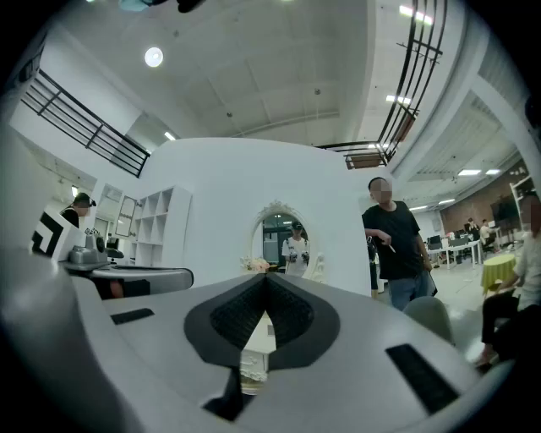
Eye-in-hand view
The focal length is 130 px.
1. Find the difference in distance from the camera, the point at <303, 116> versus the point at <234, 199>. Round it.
Around 249 cm
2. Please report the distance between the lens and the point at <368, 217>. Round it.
Around 95 cm
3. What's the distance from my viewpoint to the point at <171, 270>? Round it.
Around 11 cm
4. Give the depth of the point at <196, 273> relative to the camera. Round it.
Around 106 cm
